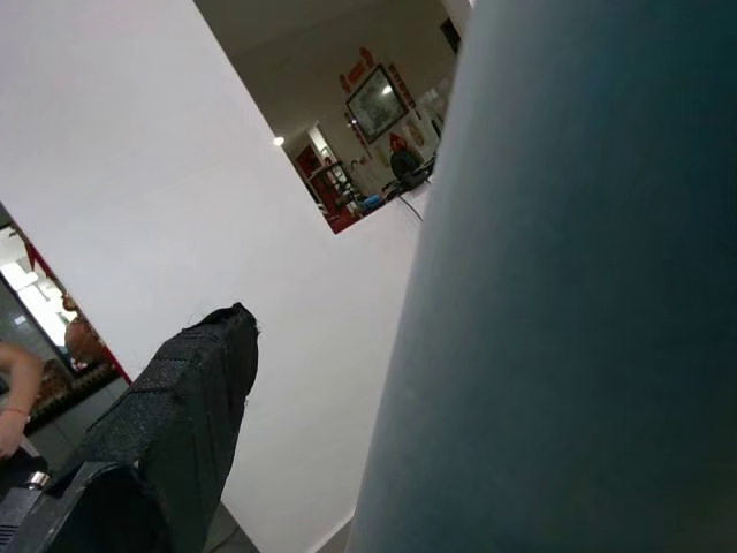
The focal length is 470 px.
Q: Tell me how far into the scene pixel x=559, y=175 sits, measured from the camera. Give it in centimetres. Tell me briefly.
A: About 6.6 cm.
Q: distance camera pixel x=704, y=378
Give it in centimetres. Tell me briefly.
A: Around 6.6 cm.
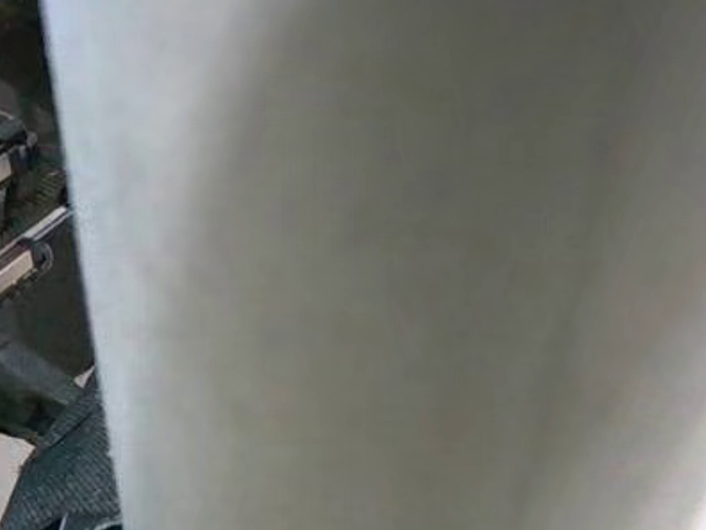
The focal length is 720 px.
Q: Tell me how far into the scene pixel x=426, y=291 sits, measured from the camera. Give it in centimetres. Tell me briefly.
A: About 6.3 cm.
Q: distance camera pixel x=523, y=298
Give it in centimetres. Tell me briefly.
A: Around 6.3 cm.
